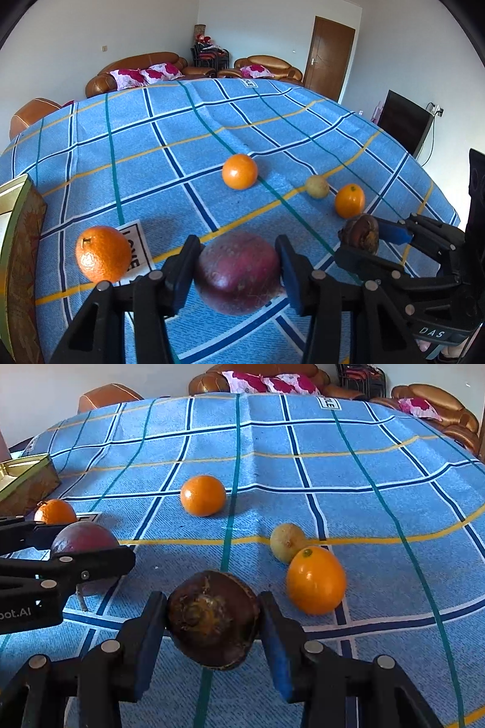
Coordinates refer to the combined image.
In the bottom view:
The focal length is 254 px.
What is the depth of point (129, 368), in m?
2.073
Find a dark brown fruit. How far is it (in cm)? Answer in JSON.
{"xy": [213, 618], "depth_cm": 9.5}
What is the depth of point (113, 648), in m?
0.073
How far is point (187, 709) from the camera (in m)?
0.104
